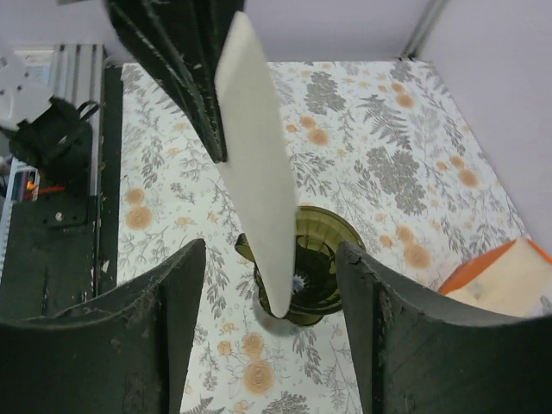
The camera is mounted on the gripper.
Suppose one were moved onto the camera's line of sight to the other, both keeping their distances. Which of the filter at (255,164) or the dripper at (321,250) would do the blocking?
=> the filter
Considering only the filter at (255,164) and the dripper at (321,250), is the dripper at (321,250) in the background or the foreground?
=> the background
